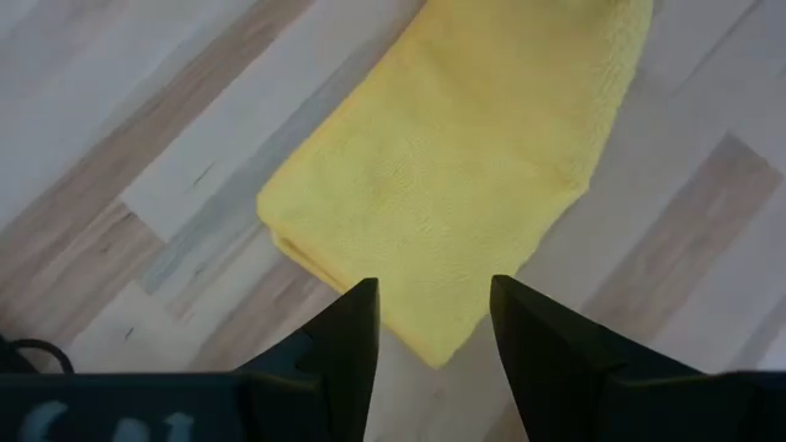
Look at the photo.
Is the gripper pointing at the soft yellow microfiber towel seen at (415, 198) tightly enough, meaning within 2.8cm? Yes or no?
yes

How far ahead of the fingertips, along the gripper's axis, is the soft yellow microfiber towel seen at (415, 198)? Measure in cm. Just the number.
14.0

